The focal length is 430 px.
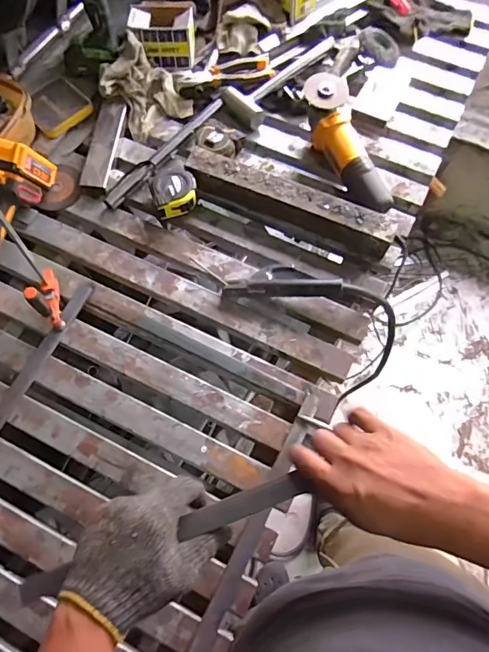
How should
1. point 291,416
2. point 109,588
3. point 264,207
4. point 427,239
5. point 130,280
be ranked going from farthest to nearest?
point 427,239
point 264,207
point 130,280
point 291,416
point 109,588

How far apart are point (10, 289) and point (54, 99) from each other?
16.68 inches

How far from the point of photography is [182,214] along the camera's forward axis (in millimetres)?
806

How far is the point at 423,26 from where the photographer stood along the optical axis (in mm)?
999

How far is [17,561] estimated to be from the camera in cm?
58.3

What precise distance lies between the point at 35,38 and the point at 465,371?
1.604 meters

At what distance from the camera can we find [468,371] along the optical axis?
5.246ft

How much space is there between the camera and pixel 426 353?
1.614 meters

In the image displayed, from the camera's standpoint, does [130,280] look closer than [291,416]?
No

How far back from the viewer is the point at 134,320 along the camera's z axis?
0.728m

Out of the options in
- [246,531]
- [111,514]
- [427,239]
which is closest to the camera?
[111,514]

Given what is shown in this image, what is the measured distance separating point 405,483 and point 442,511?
34 mm

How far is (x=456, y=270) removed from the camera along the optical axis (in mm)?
1763

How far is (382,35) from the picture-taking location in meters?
0.979

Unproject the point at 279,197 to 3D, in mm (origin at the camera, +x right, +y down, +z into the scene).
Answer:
(61, -225, 787)

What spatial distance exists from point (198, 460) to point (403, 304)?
130.2 centimetres

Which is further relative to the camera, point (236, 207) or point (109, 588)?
point (236, 207)

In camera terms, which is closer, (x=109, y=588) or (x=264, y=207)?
(x=109, y=588)

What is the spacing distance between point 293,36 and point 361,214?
1.539 feet

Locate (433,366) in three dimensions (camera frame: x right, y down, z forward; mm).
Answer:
(681, 152, 1598)

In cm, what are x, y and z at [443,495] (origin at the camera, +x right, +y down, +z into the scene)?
(16.3, 13.9, 35.3)

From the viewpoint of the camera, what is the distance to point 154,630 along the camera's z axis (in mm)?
560

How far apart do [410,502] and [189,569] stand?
0.686 ft
